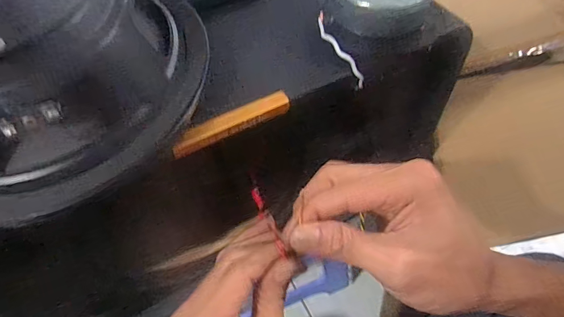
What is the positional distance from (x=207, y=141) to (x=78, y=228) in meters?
0.21

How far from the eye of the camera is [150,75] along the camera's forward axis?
0.23 meters

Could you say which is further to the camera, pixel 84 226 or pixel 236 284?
pixel 84 226

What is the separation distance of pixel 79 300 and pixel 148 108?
0.24 metres

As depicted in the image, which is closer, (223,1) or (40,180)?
(40,180)

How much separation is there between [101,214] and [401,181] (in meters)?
0.29

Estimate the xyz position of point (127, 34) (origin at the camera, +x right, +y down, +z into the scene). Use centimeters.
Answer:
(-8.6, -7.0, 21.7)

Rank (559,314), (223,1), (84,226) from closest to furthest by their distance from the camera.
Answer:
(559,314), (223,1), (84,226)

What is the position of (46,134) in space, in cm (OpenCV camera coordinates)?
(-13.0, -1.3, 21.4)

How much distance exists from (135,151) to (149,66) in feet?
0.17

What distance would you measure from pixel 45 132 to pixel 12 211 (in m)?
0.05

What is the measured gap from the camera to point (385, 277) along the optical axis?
20.3cm

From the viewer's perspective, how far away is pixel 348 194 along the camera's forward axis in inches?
8.33

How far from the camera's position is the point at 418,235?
0.674 ft

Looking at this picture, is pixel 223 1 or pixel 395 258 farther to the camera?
pixel 223 1

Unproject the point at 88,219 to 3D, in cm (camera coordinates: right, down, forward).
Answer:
(-18.4, 5.8, 36.9)

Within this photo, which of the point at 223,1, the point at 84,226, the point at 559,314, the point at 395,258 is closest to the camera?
the point at 395,258

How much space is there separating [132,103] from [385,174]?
0.485 ft

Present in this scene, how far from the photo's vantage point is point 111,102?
0.22 metres

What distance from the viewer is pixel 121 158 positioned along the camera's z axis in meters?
0.22

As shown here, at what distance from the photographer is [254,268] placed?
0.22 meters

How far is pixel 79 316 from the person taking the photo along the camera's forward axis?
0.36 m

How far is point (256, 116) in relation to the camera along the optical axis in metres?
0.25
